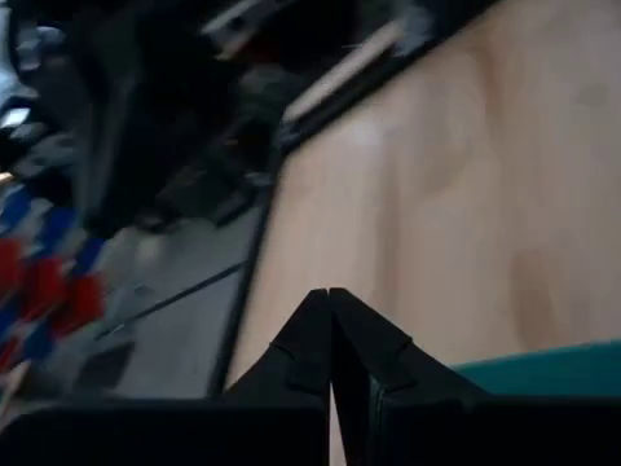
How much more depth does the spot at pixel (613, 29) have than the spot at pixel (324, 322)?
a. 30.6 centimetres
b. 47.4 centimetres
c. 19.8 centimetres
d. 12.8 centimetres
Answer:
a. 30.6 centimetres
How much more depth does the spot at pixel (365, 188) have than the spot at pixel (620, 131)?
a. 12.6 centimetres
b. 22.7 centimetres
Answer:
b. 22.7 centimetres
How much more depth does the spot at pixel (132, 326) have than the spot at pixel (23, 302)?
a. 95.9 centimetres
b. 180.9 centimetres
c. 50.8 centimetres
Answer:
c. 50.8 centimetres
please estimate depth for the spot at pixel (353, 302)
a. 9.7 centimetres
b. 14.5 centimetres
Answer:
a. 9.7 centimetres
